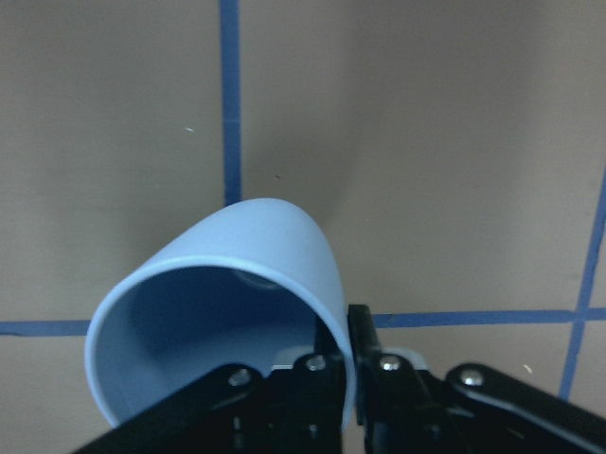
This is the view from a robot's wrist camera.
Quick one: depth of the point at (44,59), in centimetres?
21.8 cm

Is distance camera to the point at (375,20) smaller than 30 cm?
Yep

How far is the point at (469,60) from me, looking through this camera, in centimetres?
25.1 cm

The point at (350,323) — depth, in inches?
5.7 in

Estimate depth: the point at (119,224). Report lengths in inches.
9.6 in

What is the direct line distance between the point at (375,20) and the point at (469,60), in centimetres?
5.9 cm

